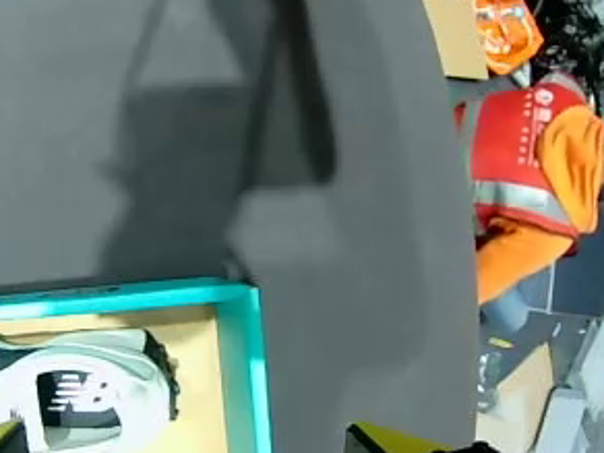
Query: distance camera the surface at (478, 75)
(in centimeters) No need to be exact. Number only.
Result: 141
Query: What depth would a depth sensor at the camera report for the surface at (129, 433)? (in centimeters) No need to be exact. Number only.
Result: 26
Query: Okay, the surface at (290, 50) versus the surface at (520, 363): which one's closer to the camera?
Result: surface at (290, 50)
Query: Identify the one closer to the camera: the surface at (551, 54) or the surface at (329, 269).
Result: surface at (329, 269)
